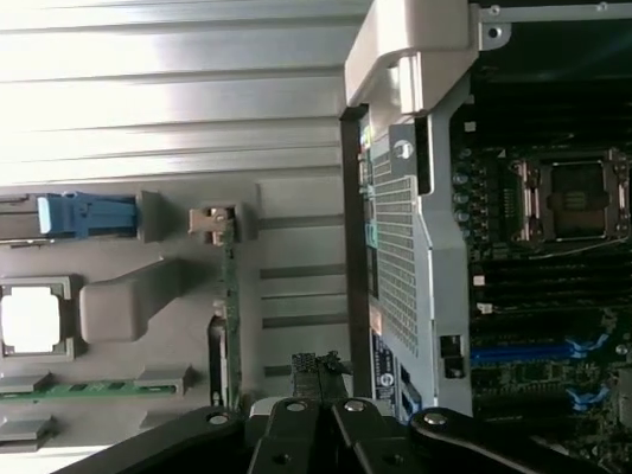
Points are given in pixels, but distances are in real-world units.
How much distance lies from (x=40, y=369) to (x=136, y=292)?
7.72 inches

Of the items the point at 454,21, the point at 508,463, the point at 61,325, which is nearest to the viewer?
the point at 508,463

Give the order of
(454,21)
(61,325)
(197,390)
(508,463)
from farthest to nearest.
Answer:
(197,390)
(61,325)
(454,21)
(508,463)

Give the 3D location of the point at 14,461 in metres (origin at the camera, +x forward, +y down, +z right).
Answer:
(0.369, 0.183, -0.245)

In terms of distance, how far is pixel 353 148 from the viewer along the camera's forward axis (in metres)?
0.356

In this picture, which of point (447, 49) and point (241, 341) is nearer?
point (447, 49)

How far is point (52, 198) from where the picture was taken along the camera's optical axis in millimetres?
202

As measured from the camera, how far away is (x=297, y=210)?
375mm

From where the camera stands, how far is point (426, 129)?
0.225m

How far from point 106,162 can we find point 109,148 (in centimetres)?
1.2

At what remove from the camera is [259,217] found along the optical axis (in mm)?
372

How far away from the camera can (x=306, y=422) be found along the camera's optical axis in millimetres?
100

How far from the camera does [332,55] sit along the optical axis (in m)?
0.369

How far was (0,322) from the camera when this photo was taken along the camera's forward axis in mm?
348

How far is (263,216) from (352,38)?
159 millimetres

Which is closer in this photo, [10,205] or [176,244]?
[10,205]

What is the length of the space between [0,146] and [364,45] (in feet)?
0.979

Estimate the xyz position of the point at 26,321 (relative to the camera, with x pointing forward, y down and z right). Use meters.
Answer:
(0.340, 0.064, -0.217)

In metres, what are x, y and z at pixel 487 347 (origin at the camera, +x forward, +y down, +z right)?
(0.370, 0.086, 0.134)

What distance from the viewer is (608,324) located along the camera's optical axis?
37.9 cm

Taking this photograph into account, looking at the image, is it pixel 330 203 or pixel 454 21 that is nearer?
pixel 454 21

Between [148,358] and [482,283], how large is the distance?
263 millimetres

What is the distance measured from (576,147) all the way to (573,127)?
0.016m
